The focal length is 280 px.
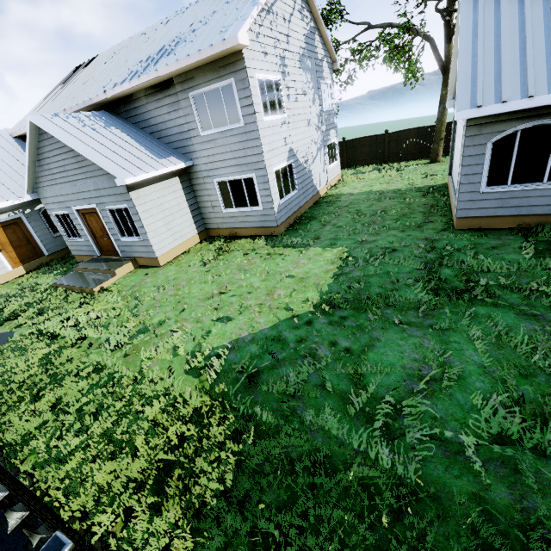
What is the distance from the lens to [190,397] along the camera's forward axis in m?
5.12

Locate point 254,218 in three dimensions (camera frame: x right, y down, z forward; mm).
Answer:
(-871, -2364, 11375)

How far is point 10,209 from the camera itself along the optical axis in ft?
42.5

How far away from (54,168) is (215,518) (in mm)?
12755

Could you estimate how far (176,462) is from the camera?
13.3 ft

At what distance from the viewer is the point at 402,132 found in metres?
19.0

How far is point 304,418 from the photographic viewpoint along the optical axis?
4219mm

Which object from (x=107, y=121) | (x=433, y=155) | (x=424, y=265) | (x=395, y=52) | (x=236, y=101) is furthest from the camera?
(x=433, y=155)

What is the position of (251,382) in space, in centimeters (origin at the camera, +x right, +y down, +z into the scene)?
(-44, 201, 517)

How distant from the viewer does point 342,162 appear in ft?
71.2

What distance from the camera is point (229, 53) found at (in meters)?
8.62

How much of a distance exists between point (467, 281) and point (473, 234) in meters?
2.94

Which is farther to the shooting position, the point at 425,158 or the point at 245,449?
the point at 425,158

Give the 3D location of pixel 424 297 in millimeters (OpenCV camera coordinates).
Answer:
(3312, 487, 6109)

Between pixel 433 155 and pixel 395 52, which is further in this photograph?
pixel 433 155

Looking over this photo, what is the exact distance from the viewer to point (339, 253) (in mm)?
8844

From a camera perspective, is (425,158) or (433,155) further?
(425,158)

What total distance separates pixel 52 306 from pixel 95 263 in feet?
8.51

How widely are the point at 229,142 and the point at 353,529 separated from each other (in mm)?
10808

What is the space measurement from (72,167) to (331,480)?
487 inches

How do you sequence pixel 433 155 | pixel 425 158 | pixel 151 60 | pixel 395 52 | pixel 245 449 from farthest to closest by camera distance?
1. pixel 425 158
2. pixel 433 155
3. pixel 395 52
4. pixel 151 60
5. pixel 245 449

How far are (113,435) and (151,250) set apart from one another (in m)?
7.17

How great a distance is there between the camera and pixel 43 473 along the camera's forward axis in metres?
4.43
